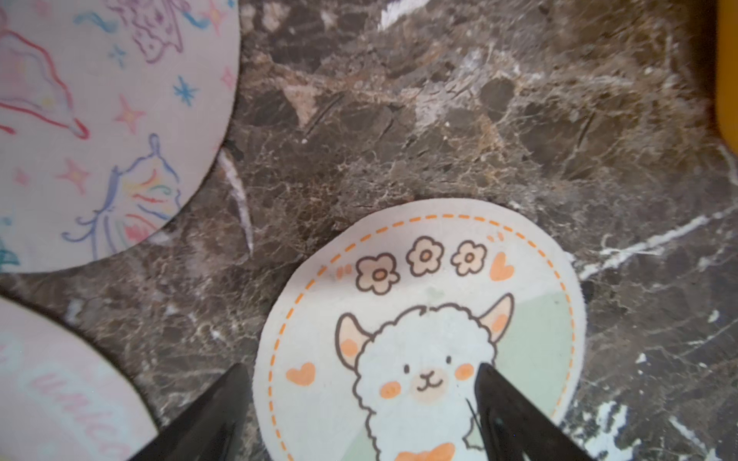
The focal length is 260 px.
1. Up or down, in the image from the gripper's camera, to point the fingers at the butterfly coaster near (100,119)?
up
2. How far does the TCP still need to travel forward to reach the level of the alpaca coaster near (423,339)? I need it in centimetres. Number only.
3.1
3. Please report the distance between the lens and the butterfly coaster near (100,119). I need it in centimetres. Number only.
9.2
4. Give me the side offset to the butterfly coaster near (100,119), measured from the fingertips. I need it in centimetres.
left by 9.4
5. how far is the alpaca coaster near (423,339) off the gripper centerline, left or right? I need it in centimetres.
right by 3.0
